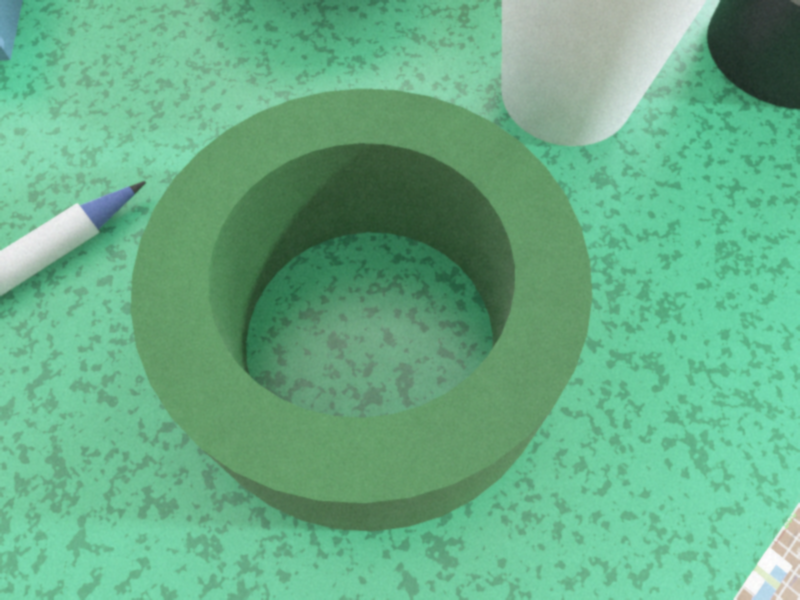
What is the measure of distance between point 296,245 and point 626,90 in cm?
11.4

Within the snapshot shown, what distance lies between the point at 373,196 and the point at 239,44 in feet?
0.329

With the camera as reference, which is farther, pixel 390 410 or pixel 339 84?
pixel 339 84

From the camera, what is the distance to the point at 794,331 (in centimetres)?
22.3

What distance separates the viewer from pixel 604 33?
0.196 metres

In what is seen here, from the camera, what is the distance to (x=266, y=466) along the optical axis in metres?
0.158

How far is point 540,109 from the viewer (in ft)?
0.783

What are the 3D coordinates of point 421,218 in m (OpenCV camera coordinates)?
(0.007, -0.025, 0.223)

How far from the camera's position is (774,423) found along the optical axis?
0.211 m

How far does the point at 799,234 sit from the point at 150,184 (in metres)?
0.218

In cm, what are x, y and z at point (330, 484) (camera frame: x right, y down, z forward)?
(-1.5, 4.0, 15.7)

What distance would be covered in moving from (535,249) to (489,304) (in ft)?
0.141

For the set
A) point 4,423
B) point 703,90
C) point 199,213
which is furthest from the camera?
point 703,90

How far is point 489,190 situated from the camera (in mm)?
188

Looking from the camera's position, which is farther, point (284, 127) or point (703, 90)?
point (703, 90)

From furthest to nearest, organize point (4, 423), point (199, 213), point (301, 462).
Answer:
point (4, 423), point (199, 213), point (301, 462)

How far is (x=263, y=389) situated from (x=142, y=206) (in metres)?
0.108

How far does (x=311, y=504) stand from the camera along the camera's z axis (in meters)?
0.164

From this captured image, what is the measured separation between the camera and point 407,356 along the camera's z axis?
0.220 meters

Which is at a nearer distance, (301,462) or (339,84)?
(301,462)

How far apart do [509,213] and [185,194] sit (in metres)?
0.084

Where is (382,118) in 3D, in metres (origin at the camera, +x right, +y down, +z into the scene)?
(-0.005, -0.050, 0.198)

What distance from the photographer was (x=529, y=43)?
8.48 inches
